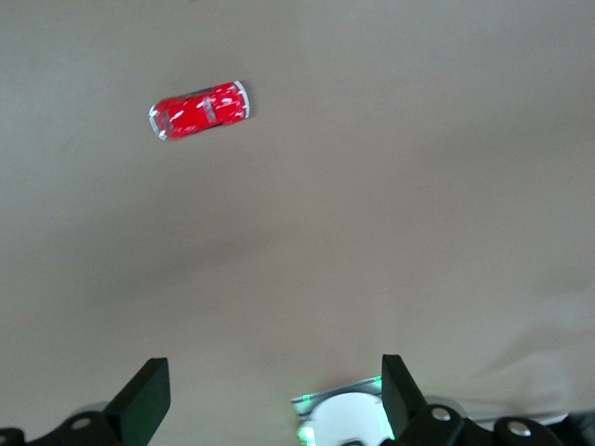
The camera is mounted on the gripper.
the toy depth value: 16.3 inches
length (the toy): 5.0 inches
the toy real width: 1.7 inches
